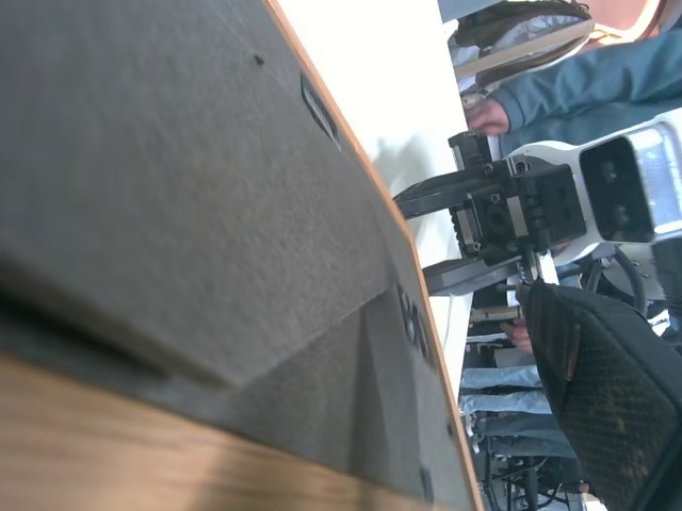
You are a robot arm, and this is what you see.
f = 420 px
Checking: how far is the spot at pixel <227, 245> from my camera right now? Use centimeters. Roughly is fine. 7 centimeters.
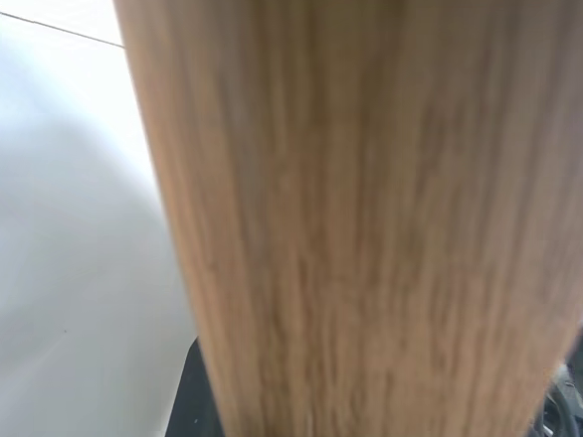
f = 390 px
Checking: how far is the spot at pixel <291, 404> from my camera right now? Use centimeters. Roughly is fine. 6 centimeters.
